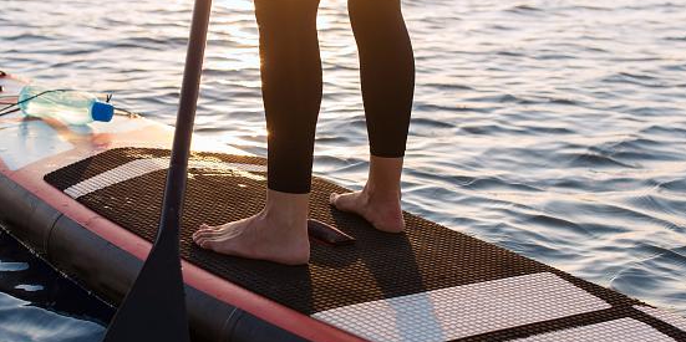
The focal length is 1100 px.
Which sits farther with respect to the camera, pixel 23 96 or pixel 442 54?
pixel 442 54

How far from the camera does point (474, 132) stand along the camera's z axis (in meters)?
5.94

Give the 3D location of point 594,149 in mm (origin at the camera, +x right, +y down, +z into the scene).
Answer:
(1264, -107, 5587)

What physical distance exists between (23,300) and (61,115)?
3.80 ft

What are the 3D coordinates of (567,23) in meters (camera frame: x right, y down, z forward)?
(1.93, -1.28, 9.57)

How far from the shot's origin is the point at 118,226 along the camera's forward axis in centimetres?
340

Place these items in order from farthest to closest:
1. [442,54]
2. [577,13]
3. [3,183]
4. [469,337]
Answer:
[577,13]
[442,54]
[3,183]
[469,337]

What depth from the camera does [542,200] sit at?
190 inches

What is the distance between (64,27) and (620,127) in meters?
4.90

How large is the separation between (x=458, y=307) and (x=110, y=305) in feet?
3.91

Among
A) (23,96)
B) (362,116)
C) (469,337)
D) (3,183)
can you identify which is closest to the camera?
(469,337)

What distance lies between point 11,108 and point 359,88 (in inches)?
109

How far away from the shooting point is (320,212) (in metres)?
3.58

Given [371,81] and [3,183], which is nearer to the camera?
[371,81]

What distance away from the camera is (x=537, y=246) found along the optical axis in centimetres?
429

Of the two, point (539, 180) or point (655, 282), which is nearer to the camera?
point (655, 282)

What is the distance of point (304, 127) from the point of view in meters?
2.88

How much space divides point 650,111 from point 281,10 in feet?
13.5

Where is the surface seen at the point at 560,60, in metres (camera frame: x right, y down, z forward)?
(1.57, -0.80, 7.98)

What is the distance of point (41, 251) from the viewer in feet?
12.3

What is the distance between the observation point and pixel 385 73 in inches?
123

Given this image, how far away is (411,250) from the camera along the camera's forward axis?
327 centimetres

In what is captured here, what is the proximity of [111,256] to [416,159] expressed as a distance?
2.36m
